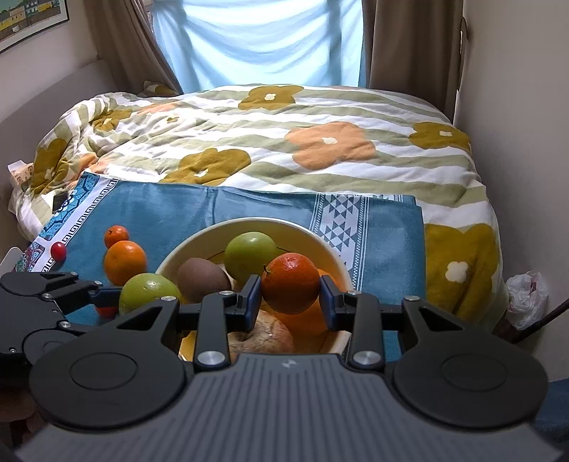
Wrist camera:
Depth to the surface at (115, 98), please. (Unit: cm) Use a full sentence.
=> Measured from the camera, the surface at (115, 98) is 123.8cm away.
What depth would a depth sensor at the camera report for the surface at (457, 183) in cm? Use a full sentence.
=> The image puts the surface at (457, 183) at a depth of 58.7cm.
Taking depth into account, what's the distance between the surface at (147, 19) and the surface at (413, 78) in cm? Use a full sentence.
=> The real-world distance between the surface at (147, 19) and the surface at (413, 78) is approximately 162.8cm.
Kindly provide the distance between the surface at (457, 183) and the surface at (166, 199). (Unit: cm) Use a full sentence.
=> The distance of the surface at (457, 183) from the surface at (166, 199) is about 66.6cm.
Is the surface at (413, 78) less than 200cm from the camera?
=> yes
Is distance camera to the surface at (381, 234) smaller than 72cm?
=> yes
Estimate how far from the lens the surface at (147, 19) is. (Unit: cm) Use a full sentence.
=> Along the camera's viewing axis, the surface at (147, 19) is 113.8cm out.
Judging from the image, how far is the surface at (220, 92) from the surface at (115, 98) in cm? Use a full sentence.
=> The vector from the surface at (220, 92) to the surface at (115, 98) has a length of 71.3cm.
